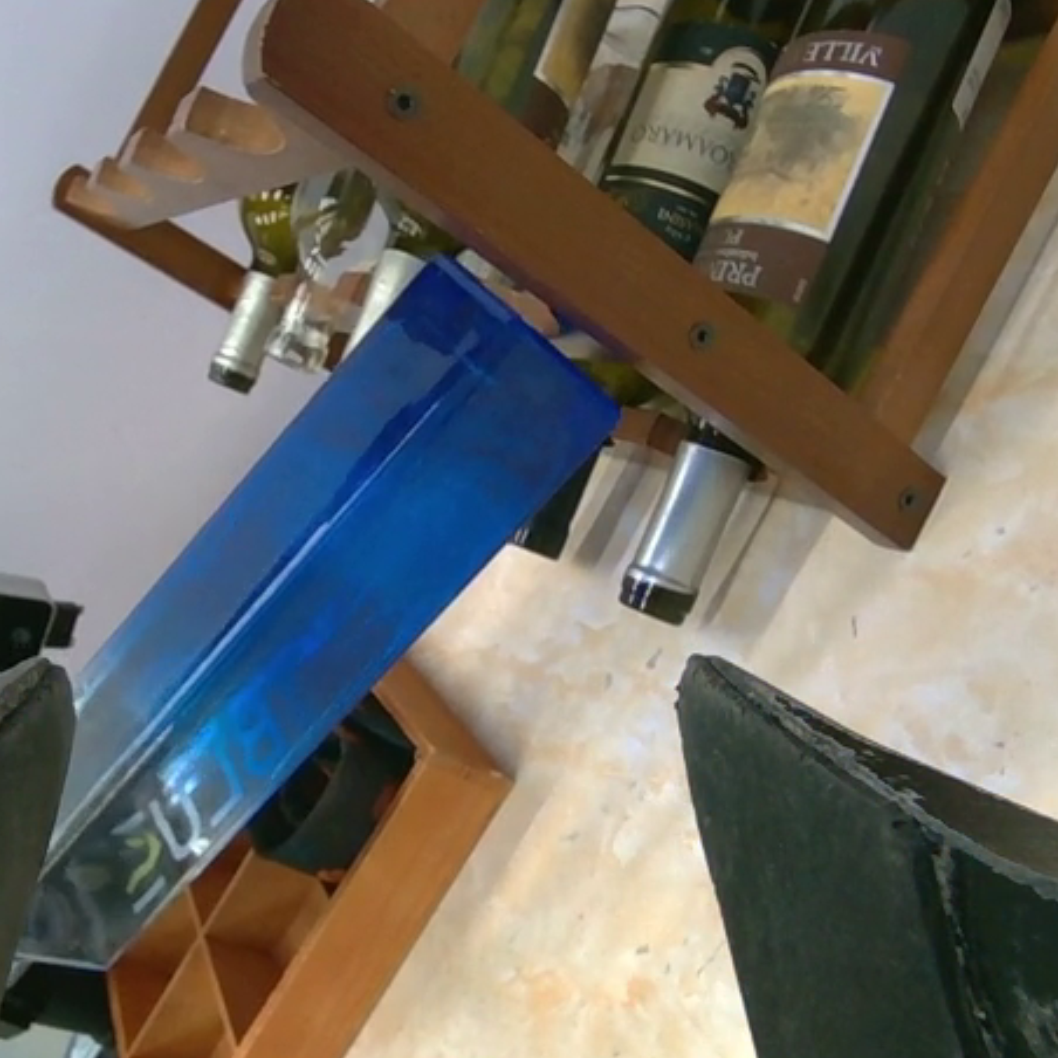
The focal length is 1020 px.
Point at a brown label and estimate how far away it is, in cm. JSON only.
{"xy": [827, 99], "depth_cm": 36.0}
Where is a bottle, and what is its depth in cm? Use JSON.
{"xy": [275, 221], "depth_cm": 56.9}
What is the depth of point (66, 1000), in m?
0.617
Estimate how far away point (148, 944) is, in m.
0.622
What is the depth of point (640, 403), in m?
0.460
